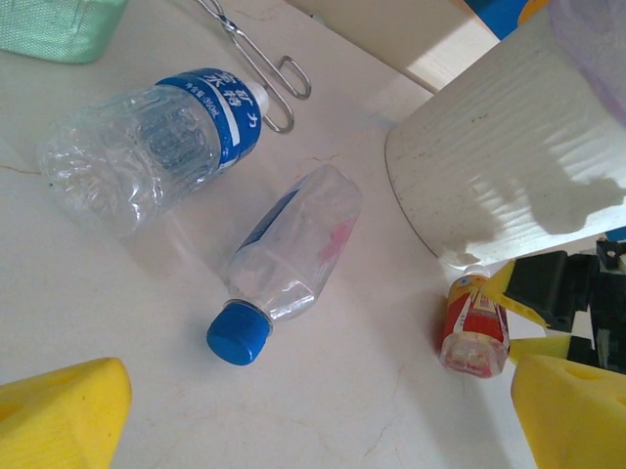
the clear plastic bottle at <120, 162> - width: 5.7 cm
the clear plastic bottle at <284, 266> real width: 5.6 cm
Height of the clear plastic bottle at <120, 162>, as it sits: 6.3 cm
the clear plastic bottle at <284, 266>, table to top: 5.1 cm
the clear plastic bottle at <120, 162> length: 12.4 cm
